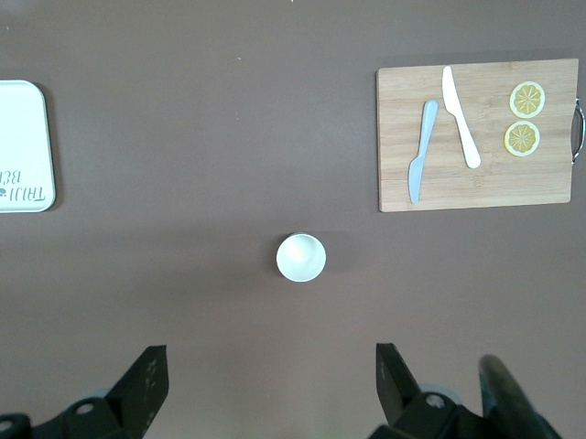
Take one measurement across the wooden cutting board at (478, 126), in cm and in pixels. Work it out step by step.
True size ≈ 23.6 cm
Edge pixels: (475, 64), (482, 206)
Size in pixels = √((482 − 475)² + (206 − 64)²) = 142 px
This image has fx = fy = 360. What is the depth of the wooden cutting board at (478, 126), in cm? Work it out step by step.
Depth = focal length × true size / size in pixels = 360 × 23.6 / 142 = 59.8 cm
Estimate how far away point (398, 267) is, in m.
0.637
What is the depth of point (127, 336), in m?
0.654
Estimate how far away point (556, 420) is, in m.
0.677
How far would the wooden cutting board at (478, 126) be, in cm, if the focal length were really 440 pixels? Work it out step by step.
Depth = focal length × true size / size in pixels = 440 × 23.6 / 142 = 73.1 cm
